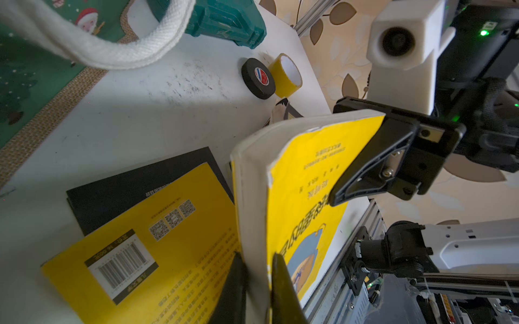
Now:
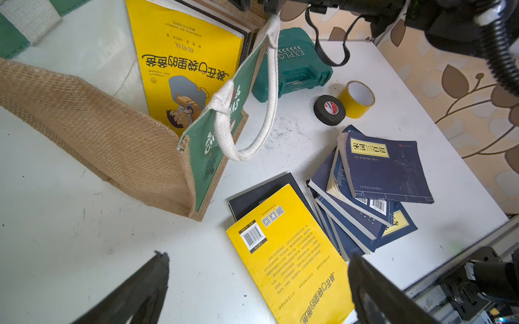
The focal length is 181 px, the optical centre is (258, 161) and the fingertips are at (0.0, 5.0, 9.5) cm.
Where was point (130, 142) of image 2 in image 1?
out of view
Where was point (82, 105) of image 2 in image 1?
out of view
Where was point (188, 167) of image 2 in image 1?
out of view
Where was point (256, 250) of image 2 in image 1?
[131, 294]
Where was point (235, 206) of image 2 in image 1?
[84, 202]
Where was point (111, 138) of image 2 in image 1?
out of view
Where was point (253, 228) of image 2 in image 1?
[128, 247]
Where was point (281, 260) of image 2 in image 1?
[184, 299]
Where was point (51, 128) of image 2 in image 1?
out of view
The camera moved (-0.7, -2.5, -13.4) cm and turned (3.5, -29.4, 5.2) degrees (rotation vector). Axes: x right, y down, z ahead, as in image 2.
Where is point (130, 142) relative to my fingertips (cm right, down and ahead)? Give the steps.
Match in image 1: out of view, so can't triangulate
Depth by eye ≈ 14.9 cm
Right of the camera = (x - centre x) * depth / focal length = (130 - 258) * 14.9 / 181 = -10.5 cm
Down from the camera = (y - centre y) * depth / focal length = (142 - 161) * 14.9 / 181 = -1.6 cm
Offset = (right, down, depth) - fingertips = (-10.5, -1.6, 14.9) - (0.0, 5.0, 9.5) = (-10.5, -6.6, 5.4) cm
Between the fingers? no
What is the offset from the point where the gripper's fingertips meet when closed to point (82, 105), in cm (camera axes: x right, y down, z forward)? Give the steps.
Match in image 1: out of view, so can't triangulate
Depth by eye ≈ 12.9 cm
Right of the camera ≈ -12.6 cm
Down from the camera ≈ -3.8 cm
Offset = (right, down, depth) - fingertips = (-12.6, -3.8, 12.9) - (0.0, 5.0, 9.5) = (-12.6, -8.8, 3.4) cm
Between the fingers? no
